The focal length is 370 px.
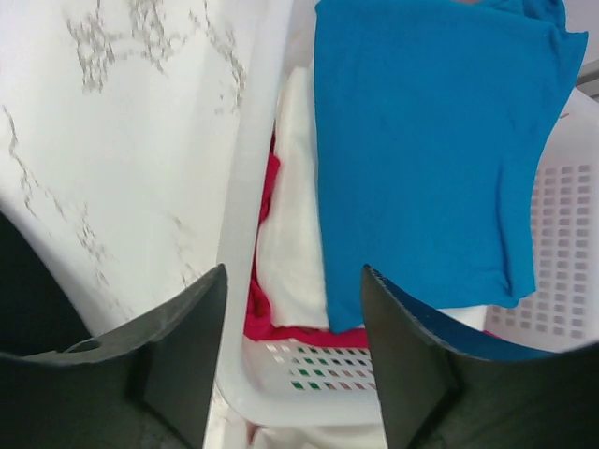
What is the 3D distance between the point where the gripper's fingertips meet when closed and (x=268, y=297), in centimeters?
9.8

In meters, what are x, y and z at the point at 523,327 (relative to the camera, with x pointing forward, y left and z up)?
(0.361, -0.225, -0.102)

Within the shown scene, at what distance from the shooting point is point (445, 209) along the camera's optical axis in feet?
0.92

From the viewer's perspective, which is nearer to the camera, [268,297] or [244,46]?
[268,297]

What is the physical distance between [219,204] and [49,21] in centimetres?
16.0

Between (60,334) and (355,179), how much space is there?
21.3cm

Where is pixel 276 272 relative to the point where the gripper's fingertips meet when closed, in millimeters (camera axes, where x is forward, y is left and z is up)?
(98, 12, -11)

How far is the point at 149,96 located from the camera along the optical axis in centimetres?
25.9

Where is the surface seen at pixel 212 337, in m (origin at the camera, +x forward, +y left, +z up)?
(0.120, 0.028, -0.037)

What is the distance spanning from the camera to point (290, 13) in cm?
19.7

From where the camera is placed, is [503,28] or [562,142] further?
[562,142]

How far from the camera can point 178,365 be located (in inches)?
3.40

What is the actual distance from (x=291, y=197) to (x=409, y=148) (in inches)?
3.58

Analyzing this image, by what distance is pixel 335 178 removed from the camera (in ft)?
0.81

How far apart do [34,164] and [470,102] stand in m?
0.30

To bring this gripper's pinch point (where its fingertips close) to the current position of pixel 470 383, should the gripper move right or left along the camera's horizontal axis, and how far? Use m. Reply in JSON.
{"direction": "right", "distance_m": 0.028}

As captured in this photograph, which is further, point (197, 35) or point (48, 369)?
point (197, 35)

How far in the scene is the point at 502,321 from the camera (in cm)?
37.6

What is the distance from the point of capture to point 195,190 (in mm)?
270

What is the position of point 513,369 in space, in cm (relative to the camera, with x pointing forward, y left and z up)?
(4.4, -2.6, -1.8)

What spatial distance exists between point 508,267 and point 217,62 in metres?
0.29

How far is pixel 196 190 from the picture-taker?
270mm

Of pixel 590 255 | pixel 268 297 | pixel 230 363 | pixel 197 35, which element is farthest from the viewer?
pixel 590 255

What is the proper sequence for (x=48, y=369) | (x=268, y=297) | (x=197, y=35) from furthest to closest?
(x=197, y=35) > (x=268, y=297) > (x=48, y=369)

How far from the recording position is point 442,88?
25.2 centimetres

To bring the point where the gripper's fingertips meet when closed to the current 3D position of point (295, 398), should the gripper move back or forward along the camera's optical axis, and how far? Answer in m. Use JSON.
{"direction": "forward", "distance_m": 0.038}

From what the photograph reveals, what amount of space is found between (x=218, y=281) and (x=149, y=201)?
15.1cm
